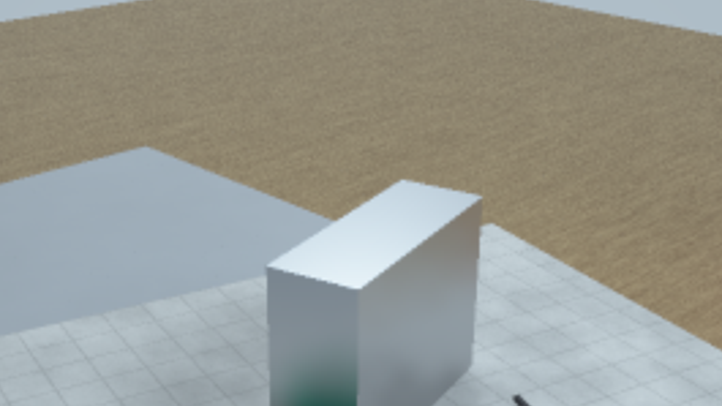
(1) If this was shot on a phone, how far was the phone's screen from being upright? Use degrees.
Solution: 21
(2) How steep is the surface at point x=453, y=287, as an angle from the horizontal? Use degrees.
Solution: 90
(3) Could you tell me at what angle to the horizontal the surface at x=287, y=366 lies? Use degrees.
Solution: 90
